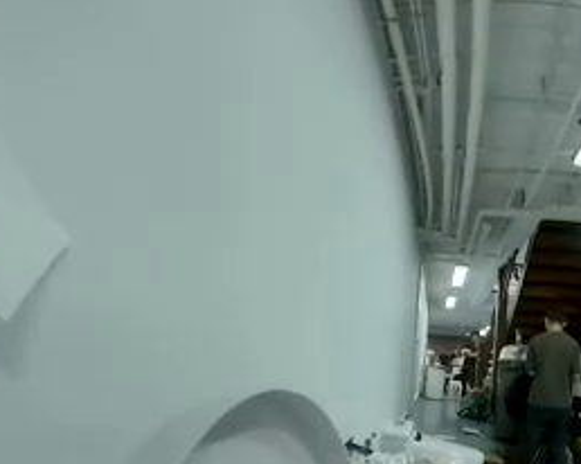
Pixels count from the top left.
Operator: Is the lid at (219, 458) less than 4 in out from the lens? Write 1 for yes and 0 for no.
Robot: 0
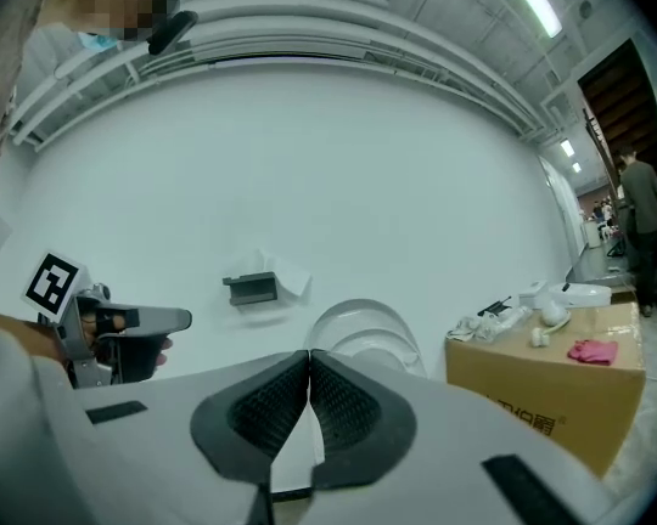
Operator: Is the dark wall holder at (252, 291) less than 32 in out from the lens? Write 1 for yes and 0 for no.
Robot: 1
